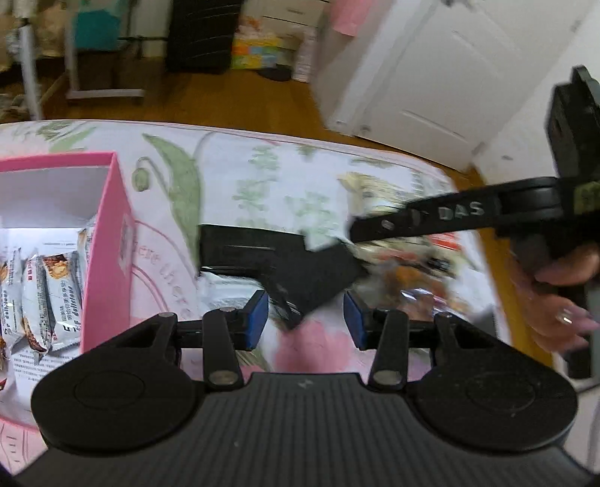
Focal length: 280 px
> camera to point (235, 191) distance pls
A: 57.1cm
B: 32.9cm
C: 19.0cm
B: 32.9cm
> Please tell me the depth of point (368, 145) as seen from the camera.
A: 134.3cm
B: 190.7cm
A: 134.3cm
> How far is point (385, 97) from where the picture was taken?
A: 242.4cm
B: 509.3cm
C: 115.3cm
D: 1070.5cm
C: 115.3cm
